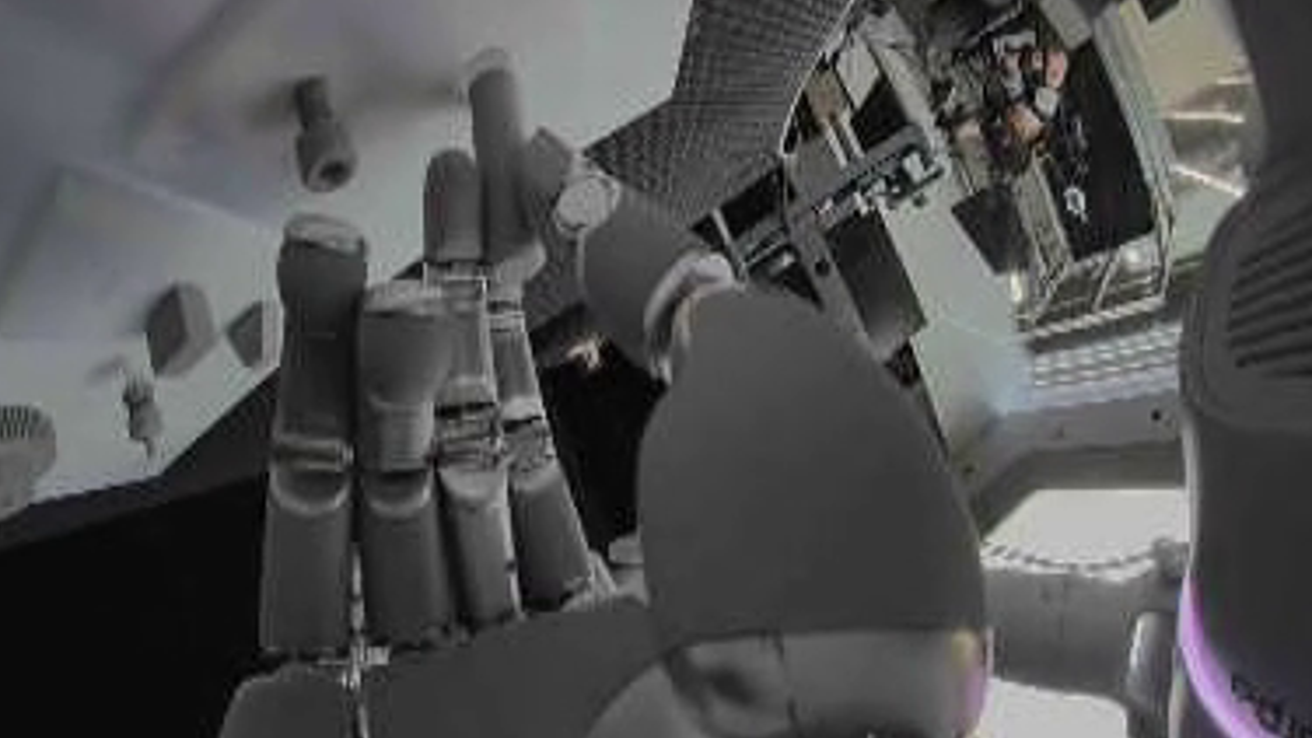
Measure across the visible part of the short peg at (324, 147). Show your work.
Actual size ~ 2.2 cm
Edge pixels: (320, 77), (327, 189)
Apparent size = sqrt((327 - 320)**2 + (189 - 77)**2) = 112 px
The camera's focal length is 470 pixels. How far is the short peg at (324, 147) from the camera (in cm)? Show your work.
Depth = focal length * actual size / apparent size = 470 * 2.2 / 112 = 9.2 cm
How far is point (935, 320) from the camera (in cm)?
291.4
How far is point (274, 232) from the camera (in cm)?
13.1
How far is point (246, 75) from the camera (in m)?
0.077
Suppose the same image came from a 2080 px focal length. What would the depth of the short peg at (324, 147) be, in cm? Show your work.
Depth = focal length * actual size / apparent size = 2080 * 2.2 / 112 = 40.9 cm
